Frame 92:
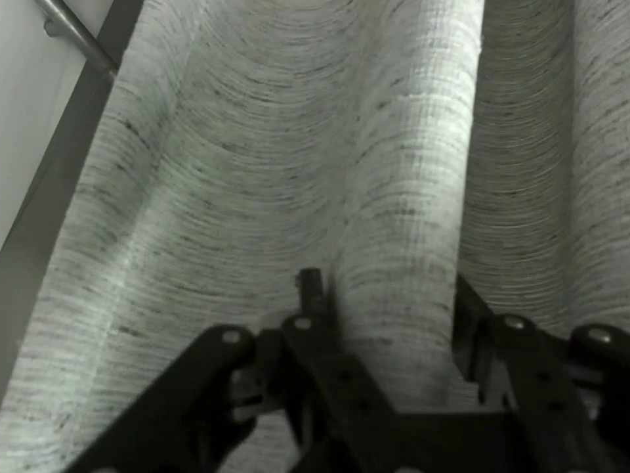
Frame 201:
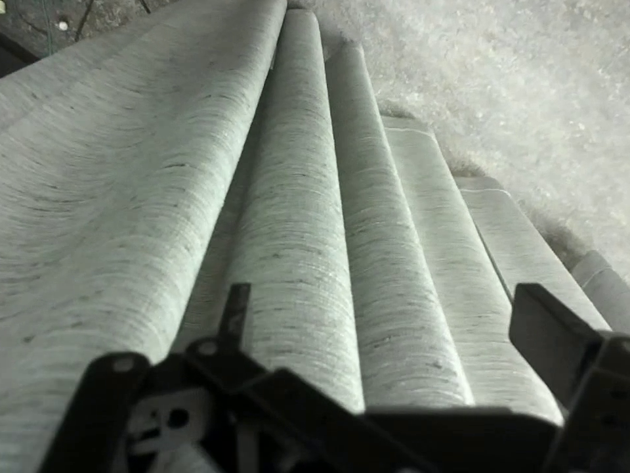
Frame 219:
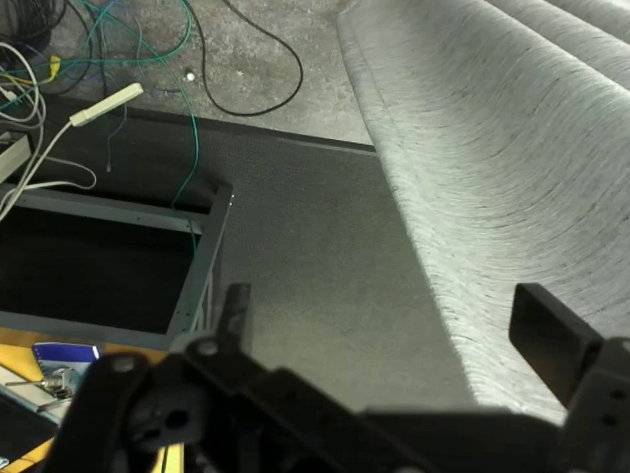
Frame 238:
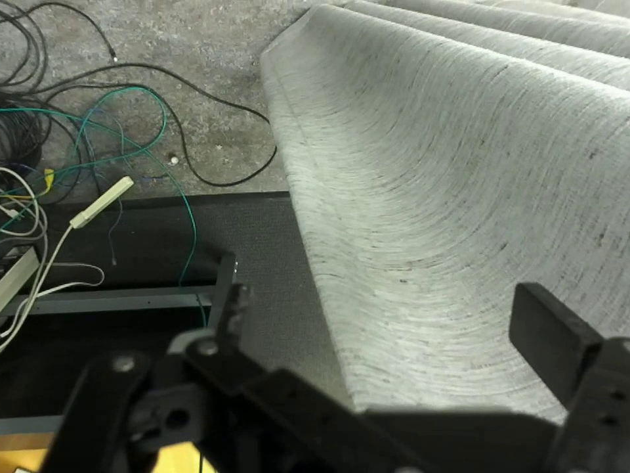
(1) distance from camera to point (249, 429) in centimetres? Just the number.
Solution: 9.4
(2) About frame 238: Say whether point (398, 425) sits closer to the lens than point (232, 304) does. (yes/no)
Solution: yes
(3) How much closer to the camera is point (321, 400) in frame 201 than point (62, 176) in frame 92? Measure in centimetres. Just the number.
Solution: 95.6
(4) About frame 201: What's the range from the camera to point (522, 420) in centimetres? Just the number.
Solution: 9.6
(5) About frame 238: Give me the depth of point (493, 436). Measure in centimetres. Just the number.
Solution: 9.1
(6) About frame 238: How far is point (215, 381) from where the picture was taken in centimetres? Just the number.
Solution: 10.2
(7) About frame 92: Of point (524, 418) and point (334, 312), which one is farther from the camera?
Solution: point (334, 312)
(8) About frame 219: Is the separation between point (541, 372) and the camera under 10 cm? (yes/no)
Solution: no
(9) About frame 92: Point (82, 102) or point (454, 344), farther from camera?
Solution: point (82, 102)
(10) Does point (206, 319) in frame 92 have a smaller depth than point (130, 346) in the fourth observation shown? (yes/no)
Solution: yes
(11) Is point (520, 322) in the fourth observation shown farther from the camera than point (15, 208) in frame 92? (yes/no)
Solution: no
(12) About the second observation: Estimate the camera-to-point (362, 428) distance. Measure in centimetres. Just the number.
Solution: 8.2
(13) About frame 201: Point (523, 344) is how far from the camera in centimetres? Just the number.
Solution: 15.6
